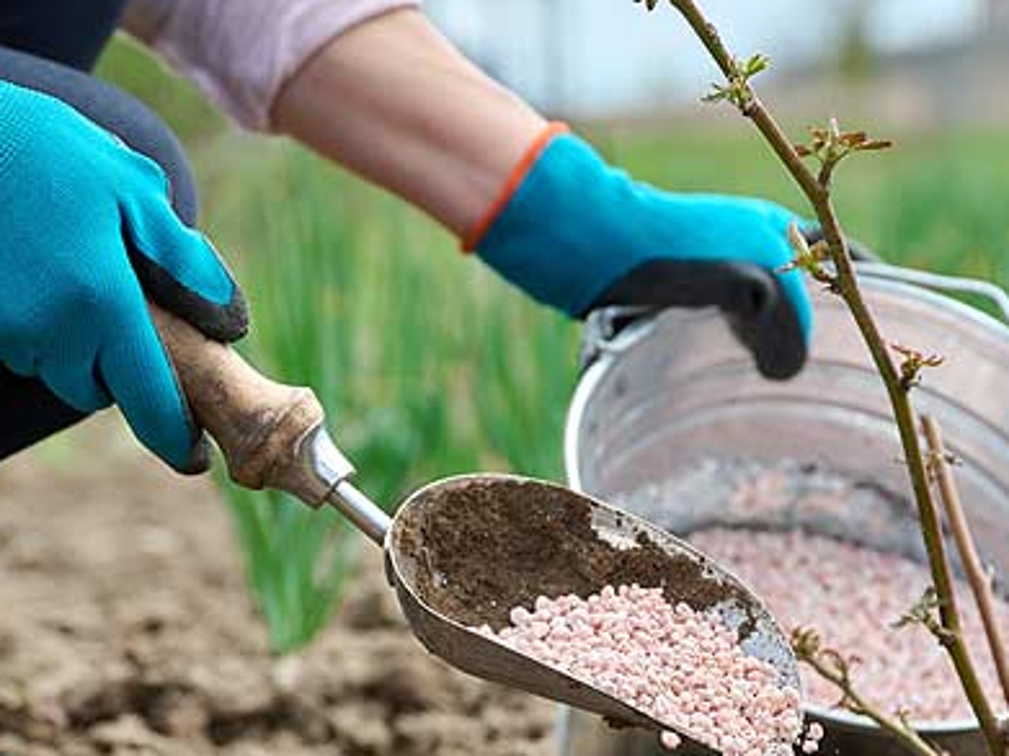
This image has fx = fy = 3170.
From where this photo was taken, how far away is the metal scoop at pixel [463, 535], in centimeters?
125.3
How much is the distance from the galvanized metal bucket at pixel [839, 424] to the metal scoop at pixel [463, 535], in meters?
0.280
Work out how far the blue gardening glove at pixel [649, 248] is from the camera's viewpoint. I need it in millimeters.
1407
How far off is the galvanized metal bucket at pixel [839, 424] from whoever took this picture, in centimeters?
147.7
